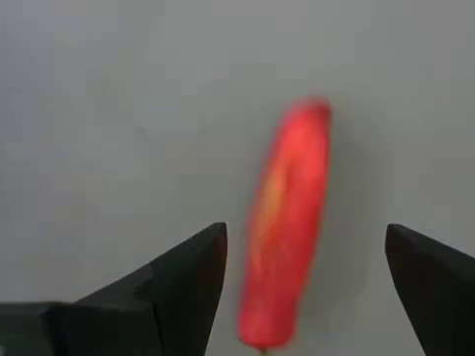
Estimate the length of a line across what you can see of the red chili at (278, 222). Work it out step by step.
Actual span ≈ 3.4 cm
Endpoints: (250, 217), (320, 230)
Span in the image = √((320 - 250)² + (230 - 217)²) = 71 px
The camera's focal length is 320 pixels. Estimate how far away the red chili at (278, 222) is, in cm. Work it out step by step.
Distance = focal length · actual span / span in the image = 320 · 3.4 / 71 = 15.3 cm
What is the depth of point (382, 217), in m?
0.183
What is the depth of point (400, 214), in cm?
18.4
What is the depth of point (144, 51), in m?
0.160
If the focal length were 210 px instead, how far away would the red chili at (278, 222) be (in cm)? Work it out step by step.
Distance = focal length · actual span / span in the image = 210 · 3.4 / 71 = 10.1 cm
